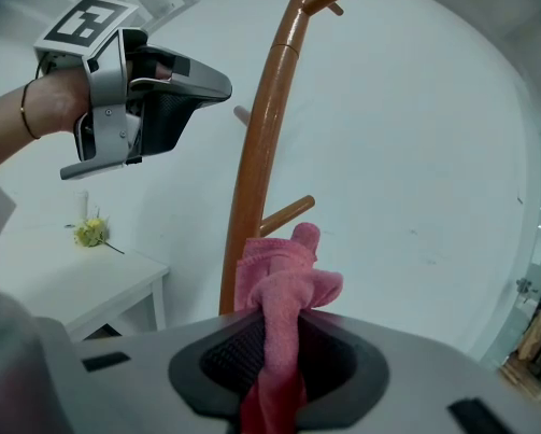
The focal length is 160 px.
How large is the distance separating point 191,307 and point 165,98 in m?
0.591

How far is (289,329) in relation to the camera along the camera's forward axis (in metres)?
0.084

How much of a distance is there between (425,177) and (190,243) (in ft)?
2.459

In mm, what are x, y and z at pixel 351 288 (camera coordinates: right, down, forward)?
(235, 206, 414)

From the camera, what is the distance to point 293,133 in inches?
16.41

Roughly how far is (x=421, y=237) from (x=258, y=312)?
54.4 cm

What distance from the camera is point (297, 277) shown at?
0.097m

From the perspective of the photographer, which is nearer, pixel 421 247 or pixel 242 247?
pixel 242 247

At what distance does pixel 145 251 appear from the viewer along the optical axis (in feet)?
1.680

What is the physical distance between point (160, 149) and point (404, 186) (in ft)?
1.800

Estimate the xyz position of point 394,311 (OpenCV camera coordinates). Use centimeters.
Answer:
(40.6, 30.8, 39.8)

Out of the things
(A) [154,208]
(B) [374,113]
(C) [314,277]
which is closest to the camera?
(C) [314,277]

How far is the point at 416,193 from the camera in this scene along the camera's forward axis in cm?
37.1

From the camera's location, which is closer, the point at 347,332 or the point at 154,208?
the point at 347,332

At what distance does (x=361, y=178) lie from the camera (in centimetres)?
39.7

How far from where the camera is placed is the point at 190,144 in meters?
0.465

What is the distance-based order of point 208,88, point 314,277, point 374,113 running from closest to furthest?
point 314,277
point 208,88
point 374,113

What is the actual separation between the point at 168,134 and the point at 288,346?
0.721 feet

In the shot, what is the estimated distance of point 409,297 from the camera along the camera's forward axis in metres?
0.388

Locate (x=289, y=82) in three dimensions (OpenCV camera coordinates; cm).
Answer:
(1.7, -13.3, 13.5)

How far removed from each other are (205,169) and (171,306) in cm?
50.4

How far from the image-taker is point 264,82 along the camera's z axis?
0.131 meters

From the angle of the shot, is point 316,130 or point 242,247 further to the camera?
point 316,130
